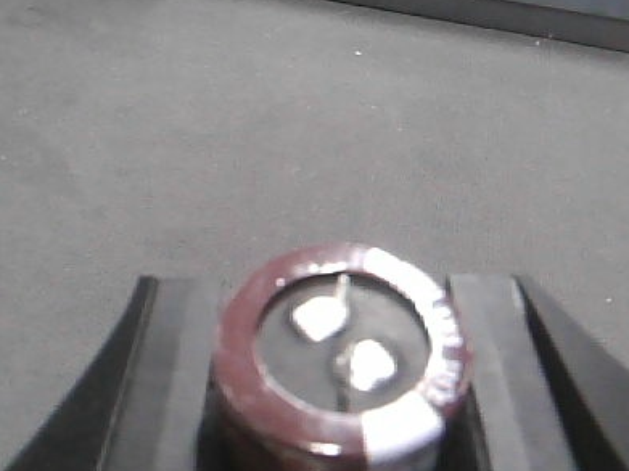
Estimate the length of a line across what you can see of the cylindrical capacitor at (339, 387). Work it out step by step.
Real size: about 2.7 cm
Edge pixels: (217, 387), (467, 387)
Apparent size = 467 - 217 = 250 px
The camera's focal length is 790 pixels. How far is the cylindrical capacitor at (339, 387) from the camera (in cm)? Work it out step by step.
Distance = focal length * real size / apparent size = 790 * 2.7 / 250 = 8.5 cm
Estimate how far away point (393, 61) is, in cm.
84.4
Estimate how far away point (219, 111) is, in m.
0.742
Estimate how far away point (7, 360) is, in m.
0.494
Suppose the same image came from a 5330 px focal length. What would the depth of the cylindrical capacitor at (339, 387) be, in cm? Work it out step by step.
Distance = focal length * real size / apparent size = 5330 * 2.7 / 250 = 57.6 cm
